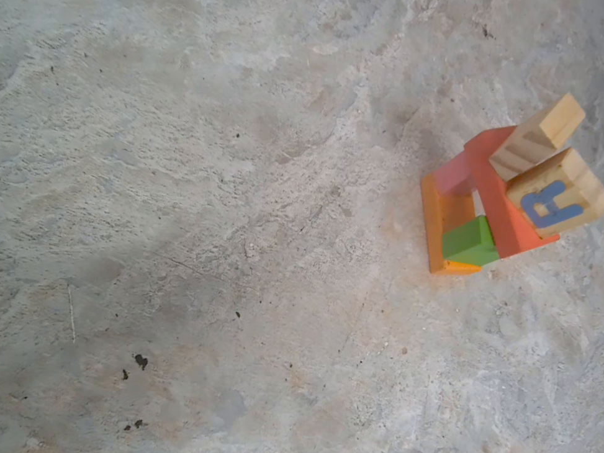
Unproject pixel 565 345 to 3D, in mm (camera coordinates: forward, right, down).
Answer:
(280, 183, 79)

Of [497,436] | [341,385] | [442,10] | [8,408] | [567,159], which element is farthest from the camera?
[442,10]

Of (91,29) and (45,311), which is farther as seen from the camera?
(91,29)

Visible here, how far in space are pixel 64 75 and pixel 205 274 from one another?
111 millimetres

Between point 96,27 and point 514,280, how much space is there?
283mm

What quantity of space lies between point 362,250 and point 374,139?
0.227 ft

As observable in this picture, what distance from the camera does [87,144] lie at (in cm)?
20.8

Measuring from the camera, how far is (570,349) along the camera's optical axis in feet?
0.92

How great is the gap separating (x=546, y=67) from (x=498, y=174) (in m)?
0.19

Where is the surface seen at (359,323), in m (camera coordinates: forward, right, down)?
(0.229, 0.032, 0.052)

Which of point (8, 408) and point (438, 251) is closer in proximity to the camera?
point (8, 408)

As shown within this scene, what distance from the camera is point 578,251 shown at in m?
0.31

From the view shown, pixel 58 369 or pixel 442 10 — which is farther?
pixel 442 10

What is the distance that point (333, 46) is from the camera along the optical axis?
280 millimetres

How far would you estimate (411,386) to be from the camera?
22.9 centimetres

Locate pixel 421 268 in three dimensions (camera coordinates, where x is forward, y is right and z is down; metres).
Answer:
(0.255, 0.073, 0.026)

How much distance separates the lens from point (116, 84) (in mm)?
223

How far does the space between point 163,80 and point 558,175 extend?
19.6 centimetres

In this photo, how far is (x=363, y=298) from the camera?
235 mm

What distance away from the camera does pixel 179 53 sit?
9.45 inches

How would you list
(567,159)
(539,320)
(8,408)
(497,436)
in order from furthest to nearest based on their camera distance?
(539,320) → (497,436) → (567,159) → (8,408)

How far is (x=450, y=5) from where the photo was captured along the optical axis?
0.33 meters
